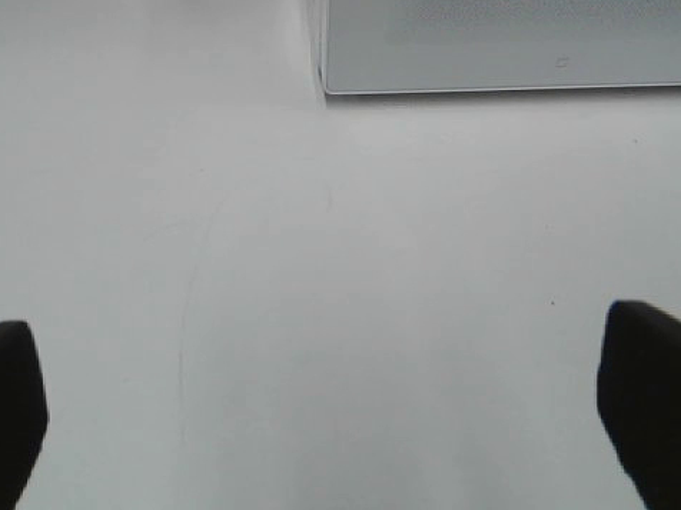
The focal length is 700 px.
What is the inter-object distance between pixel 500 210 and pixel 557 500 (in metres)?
0.19

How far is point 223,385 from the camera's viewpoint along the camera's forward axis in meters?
0.40

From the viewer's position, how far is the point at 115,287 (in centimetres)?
43.2

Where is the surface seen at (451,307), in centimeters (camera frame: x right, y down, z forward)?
(6.7, 3.2, 43.3)

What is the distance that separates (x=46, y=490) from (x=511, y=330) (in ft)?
0.87

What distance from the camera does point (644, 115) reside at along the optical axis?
54.7 centimetres

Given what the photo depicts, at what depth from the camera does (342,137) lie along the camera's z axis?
0.52 meters

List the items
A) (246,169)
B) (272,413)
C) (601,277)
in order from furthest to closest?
1. (246,169)
2. (601,277)
3. (272,413)

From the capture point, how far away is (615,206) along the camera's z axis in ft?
1.60

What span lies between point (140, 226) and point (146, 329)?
3.13 inches

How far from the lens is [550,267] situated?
1.492 feet

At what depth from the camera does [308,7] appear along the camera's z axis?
2.041 feet

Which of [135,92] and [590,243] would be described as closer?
[590,243]

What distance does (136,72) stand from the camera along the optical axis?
55.9 centimetres

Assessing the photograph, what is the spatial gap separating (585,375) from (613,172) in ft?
0.56

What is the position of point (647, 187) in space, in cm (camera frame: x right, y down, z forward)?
(21.4, -4.8, 50.0)

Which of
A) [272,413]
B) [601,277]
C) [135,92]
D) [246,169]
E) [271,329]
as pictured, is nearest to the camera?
[272,413]

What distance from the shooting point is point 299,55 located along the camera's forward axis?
580 millimetres

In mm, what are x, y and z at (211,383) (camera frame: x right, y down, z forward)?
(-72, 71, 396)

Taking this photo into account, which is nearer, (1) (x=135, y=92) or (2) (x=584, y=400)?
(2) (x=584, y=400)

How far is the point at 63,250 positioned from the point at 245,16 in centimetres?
28.0

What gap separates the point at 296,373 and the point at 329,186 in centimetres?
14.6
